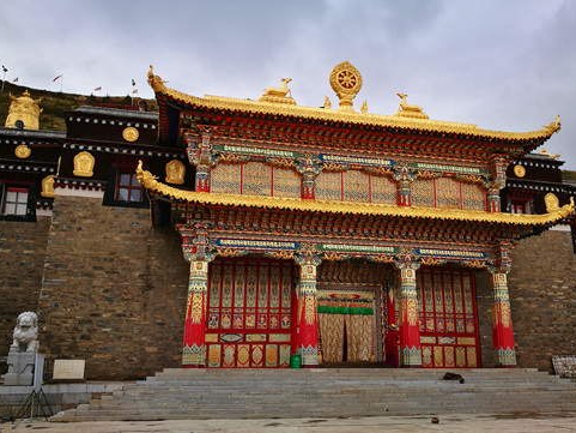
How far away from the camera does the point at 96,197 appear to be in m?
19.3

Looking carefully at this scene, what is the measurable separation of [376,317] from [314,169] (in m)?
5.93

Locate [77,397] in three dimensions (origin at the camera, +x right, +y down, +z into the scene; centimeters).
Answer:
(-510, 439, 1304)

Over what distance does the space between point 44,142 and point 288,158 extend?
34.8ft

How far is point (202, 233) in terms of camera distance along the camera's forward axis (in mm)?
16554

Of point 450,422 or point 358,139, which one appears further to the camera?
point 358,139

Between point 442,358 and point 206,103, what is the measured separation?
12.1 metres

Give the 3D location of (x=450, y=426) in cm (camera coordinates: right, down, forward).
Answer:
(316, 407, 994)

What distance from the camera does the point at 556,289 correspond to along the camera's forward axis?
21074 millimetres

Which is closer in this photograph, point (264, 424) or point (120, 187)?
point (264, 424)

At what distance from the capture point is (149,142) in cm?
2044

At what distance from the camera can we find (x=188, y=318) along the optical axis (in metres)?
15.9

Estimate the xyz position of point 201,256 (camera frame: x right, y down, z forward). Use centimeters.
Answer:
(-266, 123, 1641)

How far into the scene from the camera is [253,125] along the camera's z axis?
1820 cm

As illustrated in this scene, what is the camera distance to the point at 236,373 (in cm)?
1428

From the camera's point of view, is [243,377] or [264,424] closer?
[264,424]

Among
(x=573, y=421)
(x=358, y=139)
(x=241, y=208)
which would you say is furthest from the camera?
(x=358, y=139)

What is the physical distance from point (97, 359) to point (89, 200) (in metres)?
5.55

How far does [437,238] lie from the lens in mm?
18020

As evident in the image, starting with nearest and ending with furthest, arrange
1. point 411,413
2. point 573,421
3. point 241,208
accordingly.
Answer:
point 573,421 → point 411,413 → point 241,208

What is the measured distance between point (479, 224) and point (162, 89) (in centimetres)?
1140

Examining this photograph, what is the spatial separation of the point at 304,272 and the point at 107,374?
7.29 metres

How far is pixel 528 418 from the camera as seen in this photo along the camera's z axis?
11.6m
